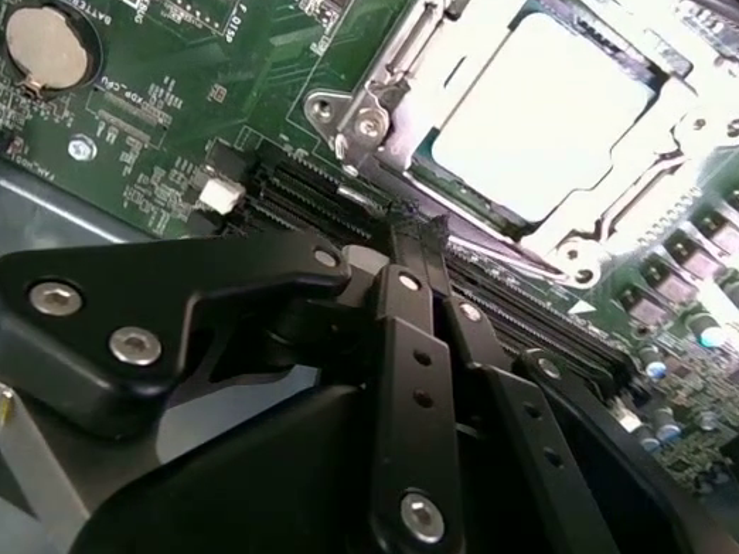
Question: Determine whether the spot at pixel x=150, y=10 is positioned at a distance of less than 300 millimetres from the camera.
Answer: Yes

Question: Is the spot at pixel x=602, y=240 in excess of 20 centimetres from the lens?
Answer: No

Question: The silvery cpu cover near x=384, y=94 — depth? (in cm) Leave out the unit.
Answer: 14.2

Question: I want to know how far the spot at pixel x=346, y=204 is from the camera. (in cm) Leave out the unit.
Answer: 16.3

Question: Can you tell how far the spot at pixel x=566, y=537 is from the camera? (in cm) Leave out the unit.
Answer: 6.8

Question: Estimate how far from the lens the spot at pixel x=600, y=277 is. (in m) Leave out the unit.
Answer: 0.175

